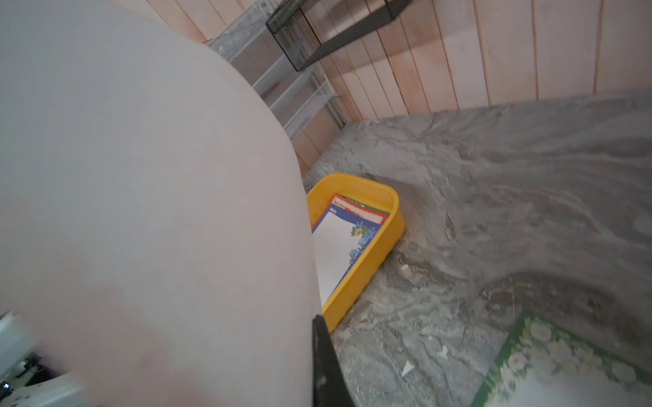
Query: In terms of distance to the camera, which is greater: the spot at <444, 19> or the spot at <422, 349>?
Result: the spot at <444, 19>
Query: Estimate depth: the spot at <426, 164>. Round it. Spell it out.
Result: forty-nine centimetres
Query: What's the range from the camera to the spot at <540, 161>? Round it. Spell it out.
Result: thirty-five centimetres
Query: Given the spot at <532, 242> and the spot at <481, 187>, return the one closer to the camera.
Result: the spot at <532, 242>
